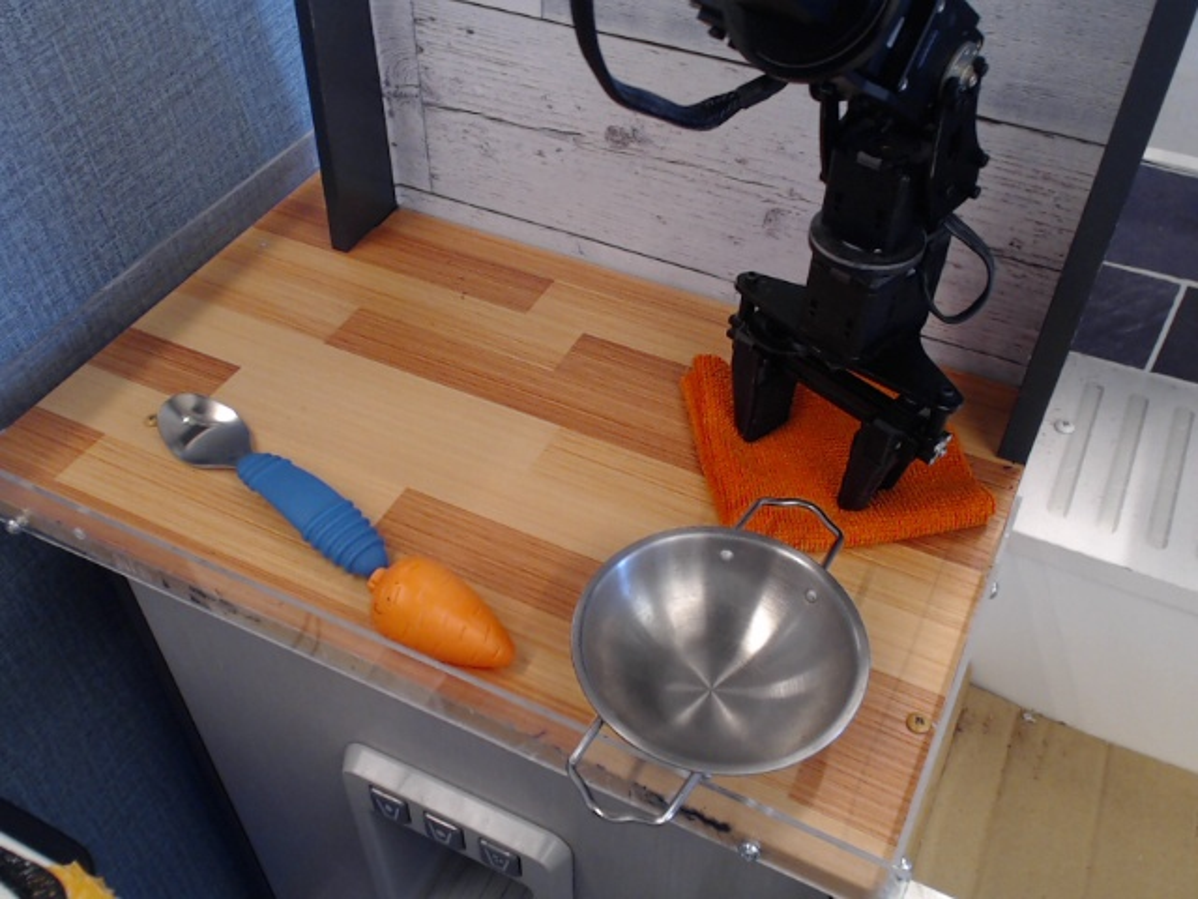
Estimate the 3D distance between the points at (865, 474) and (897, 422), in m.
0.03
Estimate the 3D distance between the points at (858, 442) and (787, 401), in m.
0.06
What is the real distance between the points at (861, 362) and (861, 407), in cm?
2.1
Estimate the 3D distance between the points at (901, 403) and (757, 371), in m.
0.06
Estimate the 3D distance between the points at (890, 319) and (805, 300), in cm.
3.1
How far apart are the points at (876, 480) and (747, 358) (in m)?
0.07
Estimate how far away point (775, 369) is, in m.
0.46
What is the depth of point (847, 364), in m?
0.41
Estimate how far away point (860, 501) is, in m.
0.44
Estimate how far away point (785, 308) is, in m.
0.44
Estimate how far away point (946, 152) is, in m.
0.36
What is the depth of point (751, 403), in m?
0.46
